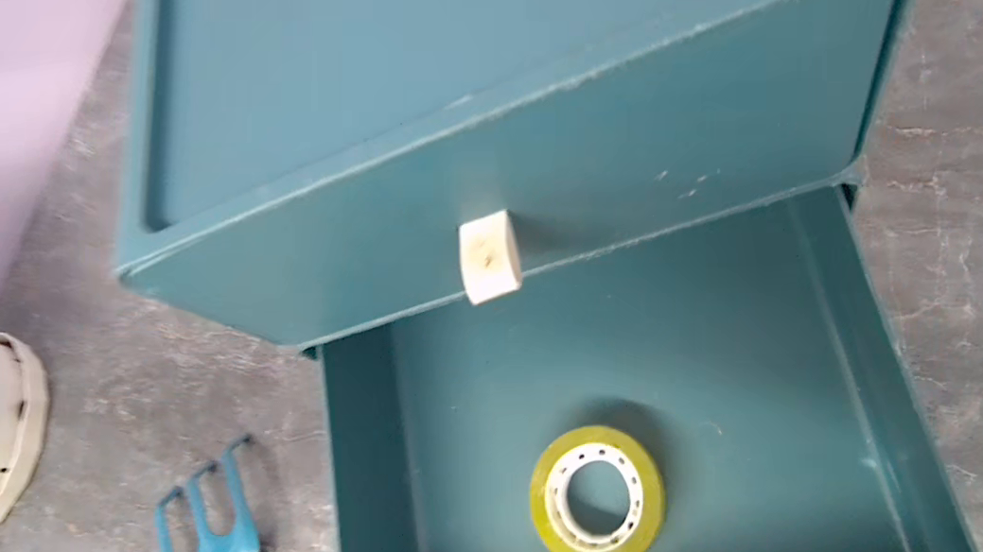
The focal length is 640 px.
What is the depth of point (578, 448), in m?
0.24
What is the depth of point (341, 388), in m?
0.24
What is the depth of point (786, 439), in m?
0.22
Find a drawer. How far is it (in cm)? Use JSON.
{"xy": [549, 1], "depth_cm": 13.2}
